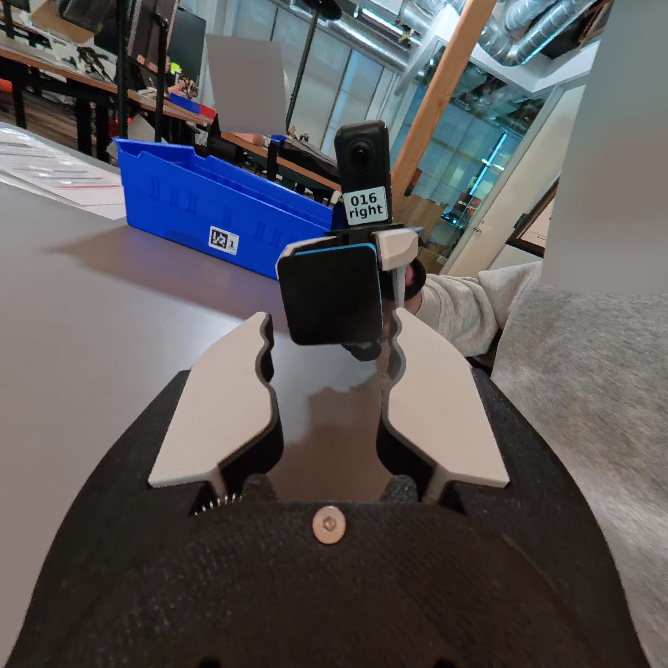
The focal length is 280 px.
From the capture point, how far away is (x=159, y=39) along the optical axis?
1003mm

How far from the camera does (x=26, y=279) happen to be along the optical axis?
24.1 cm

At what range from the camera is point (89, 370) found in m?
0.20

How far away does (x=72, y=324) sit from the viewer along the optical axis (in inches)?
8.75

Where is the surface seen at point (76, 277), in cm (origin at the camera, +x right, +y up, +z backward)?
(-24.5, 5.3, -26.6)

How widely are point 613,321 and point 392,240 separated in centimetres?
20.8

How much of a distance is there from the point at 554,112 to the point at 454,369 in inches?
169.49

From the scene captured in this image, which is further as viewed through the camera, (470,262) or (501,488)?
(470,262)

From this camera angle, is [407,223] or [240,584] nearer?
[240,584]

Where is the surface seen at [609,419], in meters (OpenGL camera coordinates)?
(0.202, -0.063, -0.206)

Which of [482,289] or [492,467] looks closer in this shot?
[492,467]

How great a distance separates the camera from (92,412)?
174 mm

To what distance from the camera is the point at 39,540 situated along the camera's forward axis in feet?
0.40

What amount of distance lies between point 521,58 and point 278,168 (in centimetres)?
326.3

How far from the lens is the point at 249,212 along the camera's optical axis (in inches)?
14.62

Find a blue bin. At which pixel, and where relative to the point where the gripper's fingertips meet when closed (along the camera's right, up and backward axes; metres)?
(216, 202), offset (-0.152, 0.162, -0.222)

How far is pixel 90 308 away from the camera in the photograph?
0.24 m

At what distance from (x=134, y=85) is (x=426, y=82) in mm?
4254
